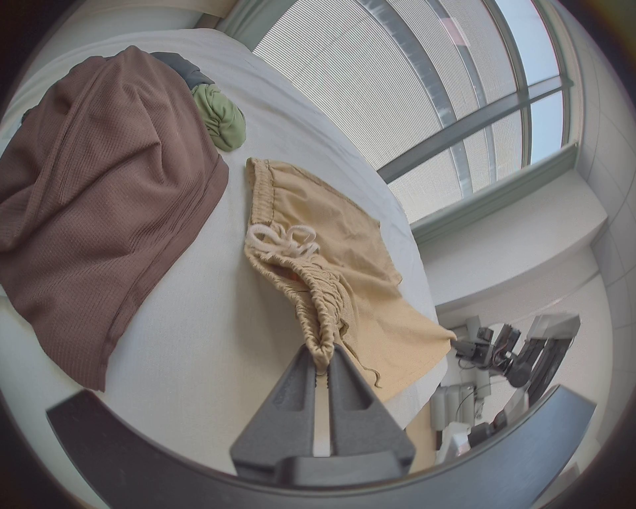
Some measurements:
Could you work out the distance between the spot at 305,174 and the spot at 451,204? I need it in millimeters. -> 1924
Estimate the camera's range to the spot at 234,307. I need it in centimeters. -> 16.0
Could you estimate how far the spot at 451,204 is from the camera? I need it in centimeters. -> 152.2
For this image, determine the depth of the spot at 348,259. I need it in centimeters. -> 30.1
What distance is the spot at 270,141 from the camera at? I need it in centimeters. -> 31.4
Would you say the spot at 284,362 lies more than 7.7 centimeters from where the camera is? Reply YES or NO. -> YES
